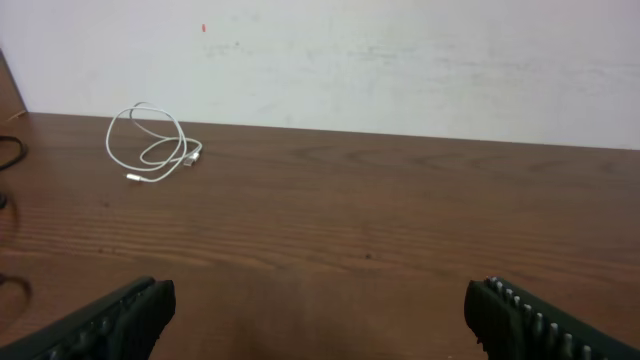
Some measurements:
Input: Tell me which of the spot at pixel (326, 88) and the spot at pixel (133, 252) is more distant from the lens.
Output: the spot at pixel (326, 88)
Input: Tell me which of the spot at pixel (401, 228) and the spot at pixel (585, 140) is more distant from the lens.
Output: the spot at pixel (585, 140)
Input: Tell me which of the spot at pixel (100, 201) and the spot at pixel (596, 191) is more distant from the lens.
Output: the spot at pixel (596, 191)
